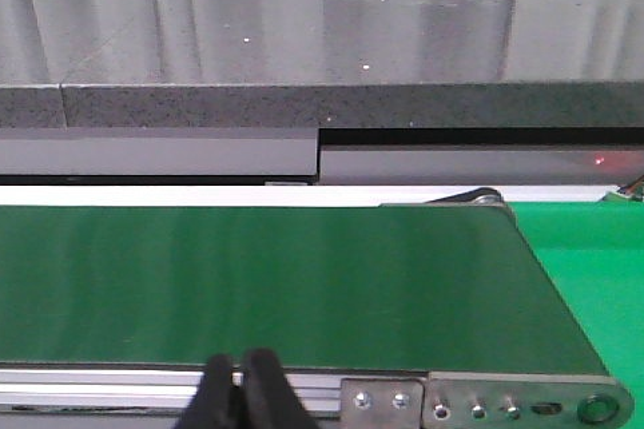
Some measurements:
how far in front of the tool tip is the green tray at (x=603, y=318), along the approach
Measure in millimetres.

271 millimetres.

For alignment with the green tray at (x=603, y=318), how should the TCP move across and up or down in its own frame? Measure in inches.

8.8 inches right, then 5.1 inches down.

